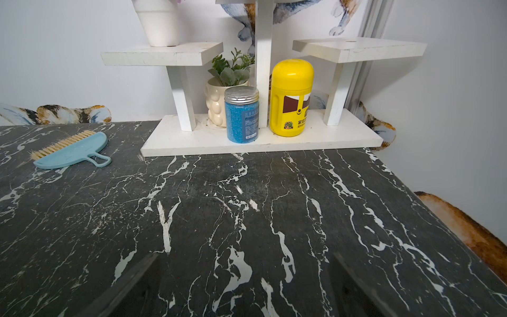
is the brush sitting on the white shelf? No, it's on the dark countertop.
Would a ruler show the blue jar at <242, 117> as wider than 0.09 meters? no
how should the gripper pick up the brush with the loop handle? Grip it by the handle and keep the jaws off the bristles.
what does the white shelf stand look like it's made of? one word Wood
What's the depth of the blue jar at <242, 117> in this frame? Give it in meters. around 0.313 meters
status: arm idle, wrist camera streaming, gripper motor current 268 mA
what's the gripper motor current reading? The gripper motor current is 268 mA.
